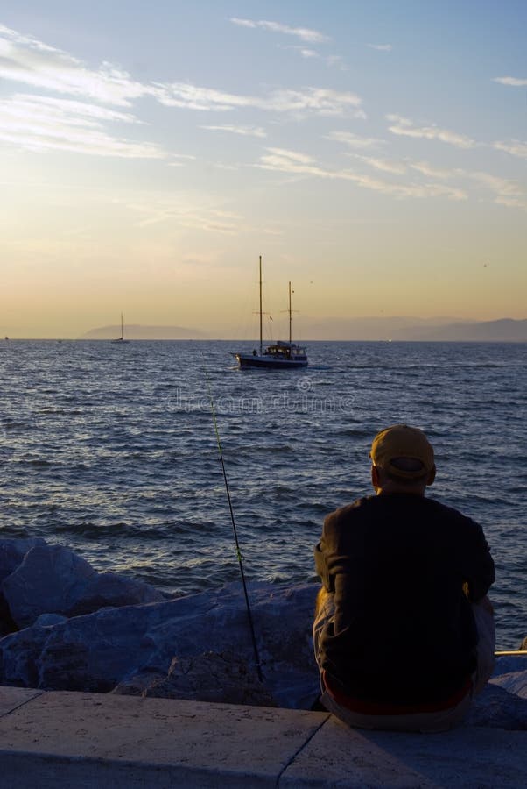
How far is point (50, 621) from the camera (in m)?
5.781
